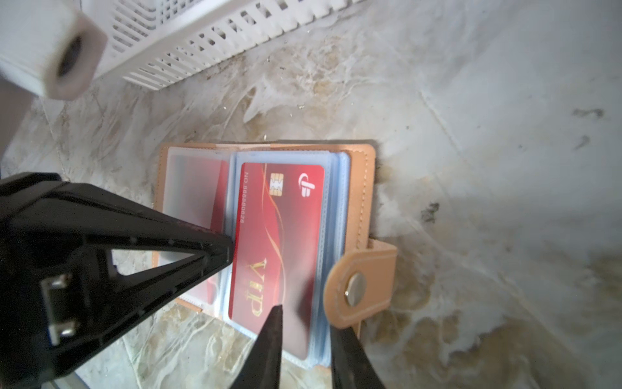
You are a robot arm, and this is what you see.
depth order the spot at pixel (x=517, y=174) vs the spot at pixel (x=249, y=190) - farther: the spot at pixel (x=249, y=190)
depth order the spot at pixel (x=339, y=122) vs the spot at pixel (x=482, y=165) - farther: the spot at pixel (x=339, y=122)
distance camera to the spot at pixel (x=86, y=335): 8.8 cm
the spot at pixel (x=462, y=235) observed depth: 8.8 cm
